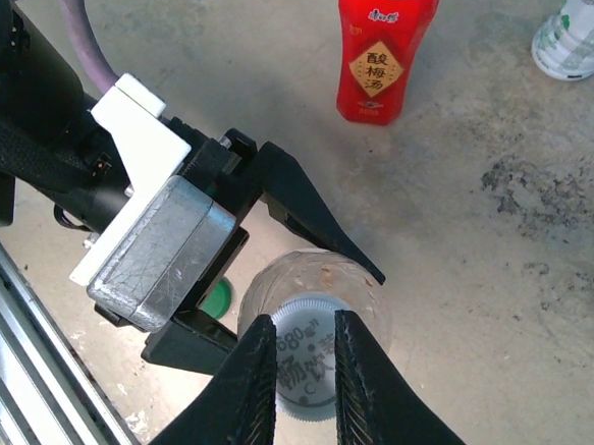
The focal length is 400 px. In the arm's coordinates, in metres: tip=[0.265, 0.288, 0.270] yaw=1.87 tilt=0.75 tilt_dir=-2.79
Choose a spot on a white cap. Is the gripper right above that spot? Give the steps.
White cap: pixel (307, 362)
Going straight down, the gripper lands at: (308, 332)
Gap right in the picture ≈ 0.000 m
Gap up in the picture ≈ -0.007 m
Picture right, in the arm's axes = (cos(yaw), sin(yaw)) = (cos(1.87), sin(1.87)) = (-0.295, 0.956)
Picture up, in the arm's axes = (-sin(yaw), cos(yaw)) = (-0.956, -0.295)
Move = gap right × picture right + gap up × picture up = 0.000 × (-0.295, 0.956) + (-0.007) × (-0.956, -0.295) = (0.007, 0.002) m
Target = tip + move = (0.265, 0.288) + (0.007, 0.002) = (0.272, 0.290) m
Length of the move = √(0.007² + 0.002²) = 0.007 m
Lined up (within 0.02 m)? 0.007 < 0.02, so yes
